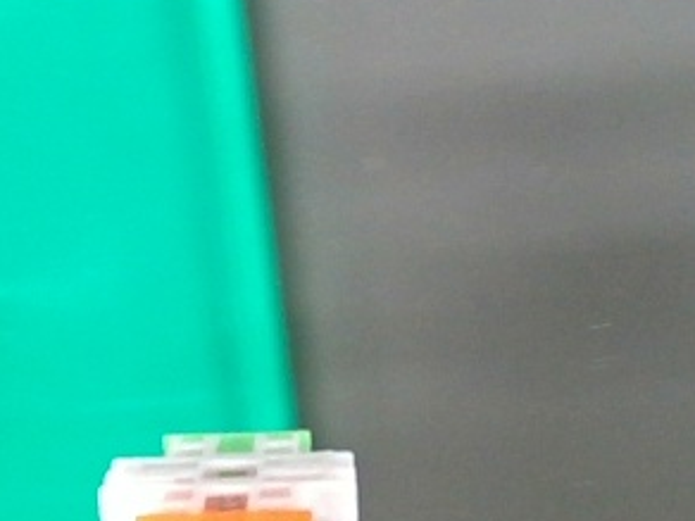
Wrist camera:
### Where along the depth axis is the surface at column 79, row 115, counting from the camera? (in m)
about 0.392 m

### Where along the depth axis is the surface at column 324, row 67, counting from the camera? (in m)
about 0.390 m

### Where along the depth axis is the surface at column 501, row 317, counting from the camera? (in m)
about 0.431 m

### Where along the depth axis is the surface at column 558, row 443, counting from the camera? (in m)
about 0.455 m

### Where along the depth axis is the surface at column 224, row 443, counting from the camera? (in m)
about 0.147 m

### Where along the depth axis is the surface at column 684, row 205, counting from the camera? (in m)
about 0.414 m

